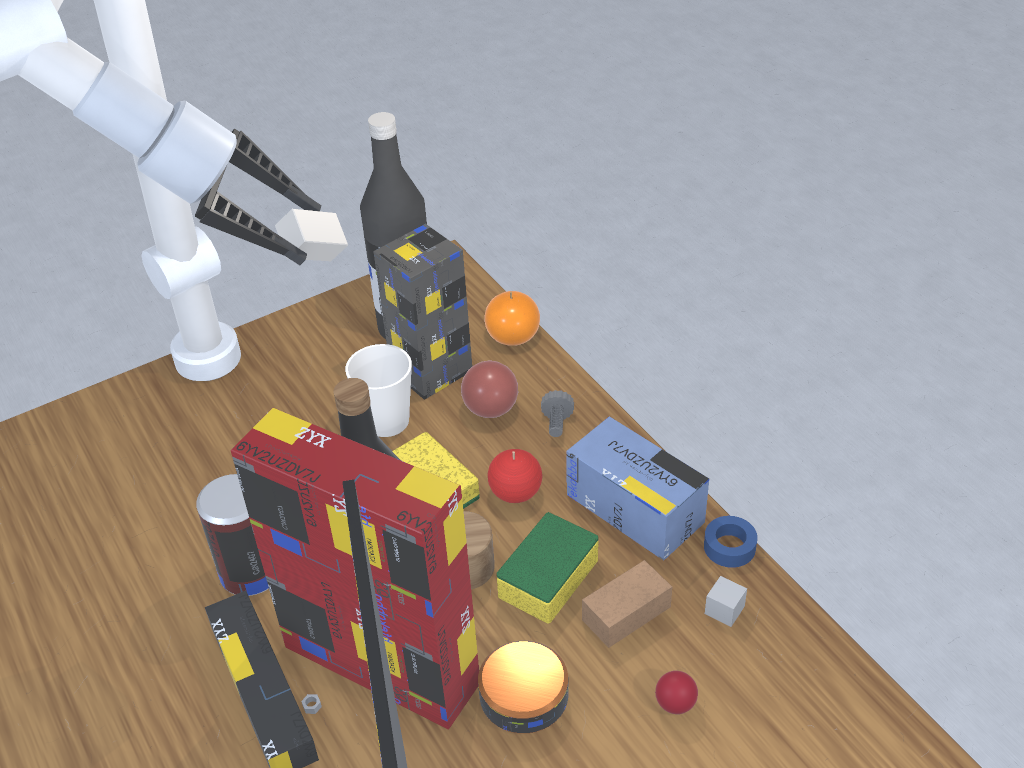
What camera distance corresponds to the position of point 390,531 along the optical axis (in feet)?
3.33

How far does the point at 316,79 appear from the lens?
3.70 m

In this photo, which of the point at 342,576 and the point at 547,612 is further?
the point at 547,612

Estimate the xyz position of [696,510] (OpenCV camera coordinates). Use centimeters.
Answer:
(19.3, 13.2, 132.5)

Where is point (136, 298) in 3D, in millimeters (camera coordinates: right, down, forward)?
(-889, -202, 3000)

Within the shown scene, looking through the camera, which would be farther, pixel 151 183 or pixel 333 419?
pixel 333 419

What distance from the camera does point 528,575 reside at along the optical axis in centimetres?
126.6

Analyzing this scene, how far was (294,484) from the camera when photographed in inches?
41.18

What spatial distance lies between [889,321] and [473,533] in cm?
180.8

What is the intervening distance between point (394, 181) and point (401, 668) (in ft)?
1.86

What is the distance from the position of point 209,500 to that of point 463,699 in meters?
0.32

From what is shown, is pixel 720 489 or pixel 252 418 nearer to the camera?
pixel 252 418

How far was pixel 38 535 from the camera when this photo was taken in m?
1.38

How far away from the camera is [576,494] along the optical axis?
1.38 meters

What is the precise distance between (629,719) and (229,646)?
0.39 m

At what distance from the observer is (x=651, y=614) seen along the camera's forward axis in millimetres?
1263

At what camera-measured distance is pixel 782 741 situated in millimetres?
1168
